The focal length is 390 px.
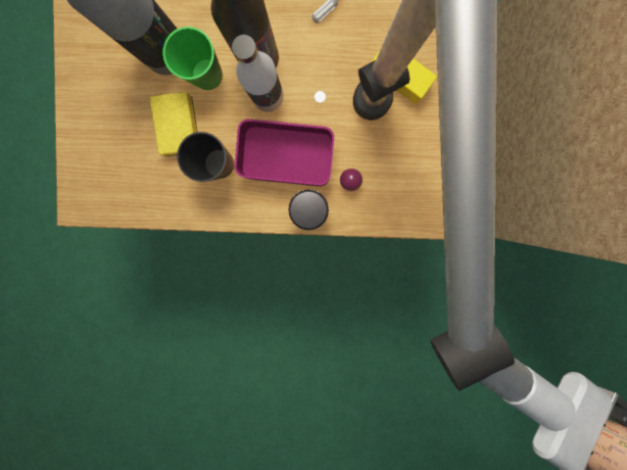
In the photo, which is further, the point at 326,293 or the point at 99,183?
the point at 326,293

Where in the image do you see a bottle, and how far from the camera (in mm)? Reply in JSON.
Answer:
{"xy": [258, 74], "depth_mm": 572}

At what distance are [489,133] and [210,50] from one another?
55.1 centimetres

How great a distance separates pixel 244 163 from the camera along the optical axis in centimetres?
74.8

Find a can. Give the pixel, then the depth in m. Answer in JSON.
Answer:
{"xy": [309, 210], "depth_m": 0.634}

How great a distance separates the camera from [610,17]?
0.611 m

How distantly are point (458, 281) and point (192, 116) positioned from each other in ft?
1.894

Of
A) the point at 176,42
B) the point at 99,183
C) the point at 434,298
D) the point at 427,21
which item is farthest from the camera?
the point at 434,298

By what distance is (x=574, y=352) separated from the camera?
1494 millimetres

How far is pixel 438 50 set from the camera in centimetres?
29.5

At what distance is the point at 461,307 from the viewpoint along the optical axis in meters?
0.359

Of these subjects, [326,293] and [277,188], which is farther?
[326,293]

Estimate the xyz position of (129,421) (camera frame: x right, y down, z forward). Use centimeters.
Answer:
(-72.1, 73.2, 155.0)

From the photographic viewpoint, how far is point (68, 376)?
1.540 m

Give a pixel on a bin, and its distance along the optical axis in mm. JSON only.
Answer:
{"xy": [284, 152], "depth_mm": 745}

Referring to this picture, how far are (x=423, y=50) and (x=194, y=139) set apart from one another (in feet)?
1.464

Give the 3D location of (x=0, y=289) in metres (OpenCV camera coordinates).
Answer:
(-1.203, 0.209, 1.518)

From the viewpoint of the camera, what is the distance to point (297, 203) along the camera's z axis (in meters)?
0.634

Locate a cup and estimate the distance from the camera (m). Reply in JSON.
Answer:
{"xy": [204, 158], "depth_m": 0.738}

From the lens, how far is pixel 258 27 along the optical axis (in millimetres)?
554

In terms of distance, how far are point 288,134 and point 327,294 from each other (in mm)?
864
